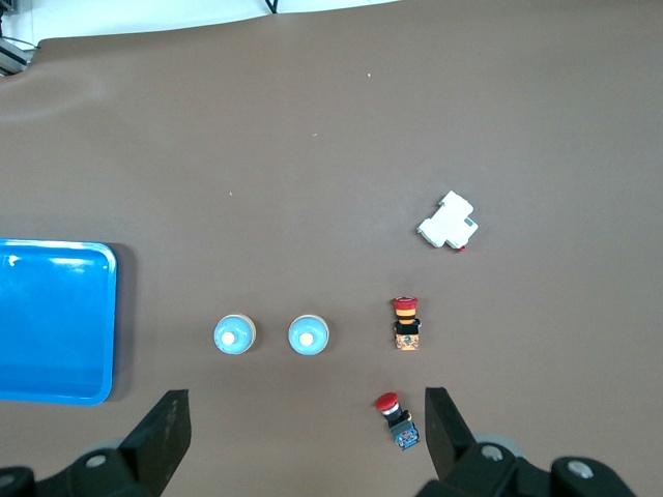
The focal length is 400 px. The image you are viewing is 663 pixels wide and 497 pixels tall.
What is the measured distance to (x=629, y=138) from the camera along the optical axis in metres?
0.604

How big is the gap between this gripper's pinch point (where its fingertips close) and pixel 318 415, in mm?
519

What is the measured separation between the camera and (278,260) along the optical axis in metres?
0.649

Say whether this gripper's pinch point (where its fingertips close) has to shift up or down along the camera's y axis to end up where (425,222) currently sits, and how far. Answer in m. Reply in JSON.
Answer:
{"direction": "up", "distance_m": 0.102}

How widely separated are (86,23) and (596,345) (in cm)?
98.3

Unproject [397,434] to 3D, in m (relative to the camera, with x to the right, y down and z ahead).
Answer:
(0.095, 0.278, 0.602)

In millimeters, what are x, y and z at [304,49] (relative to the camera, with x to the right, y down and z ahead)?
(-49, -327, 647)

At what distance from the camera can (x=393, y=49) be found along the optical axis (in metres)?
0.635

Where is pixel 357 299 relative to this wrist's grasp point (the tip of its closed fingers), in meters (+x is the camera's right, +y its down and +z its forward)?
(0.049, 0.019, 0.473)

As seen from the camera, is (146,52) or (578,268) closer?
(578,268)

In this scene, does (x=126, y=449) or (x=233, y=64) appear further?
(x=233, y=64)

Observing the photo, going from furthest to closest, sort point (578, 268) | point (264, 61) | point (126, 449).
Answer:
point (264, 61) > point (578, 268) > point (126, 449)

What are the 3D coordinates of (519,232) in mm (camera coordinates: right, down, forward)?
(286, -27, 616)

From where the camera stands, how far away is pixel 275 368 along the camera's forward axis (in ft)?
2.125

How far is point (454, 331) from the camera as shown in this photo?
0.623m

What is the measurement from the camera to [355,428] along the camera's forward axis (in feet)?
2.083

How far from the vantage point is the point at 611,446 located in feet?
1.976

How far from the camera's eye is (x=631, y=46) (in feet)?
1.982

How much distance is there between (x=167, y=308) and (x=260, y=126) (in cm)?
33.6

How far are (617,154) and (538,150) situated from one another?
0.118 m

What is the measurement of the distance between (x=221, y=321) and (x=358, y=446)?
0.968 feet

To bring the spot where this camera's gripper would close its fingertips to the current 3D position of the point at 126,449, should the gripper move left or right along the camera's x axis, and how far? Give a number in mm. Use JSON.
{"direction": "left", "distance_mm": 48}

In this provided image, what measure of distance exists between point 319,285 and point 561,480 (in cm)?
55.5

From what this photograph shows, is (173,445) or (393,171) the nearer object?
(173,445)

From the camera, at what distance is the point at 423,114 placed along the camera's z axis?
0.630 meters

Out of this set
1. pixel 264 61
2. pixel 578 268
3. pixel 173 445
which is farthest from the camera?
pixel 264 61

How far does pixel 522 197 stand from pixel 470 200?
0.079m
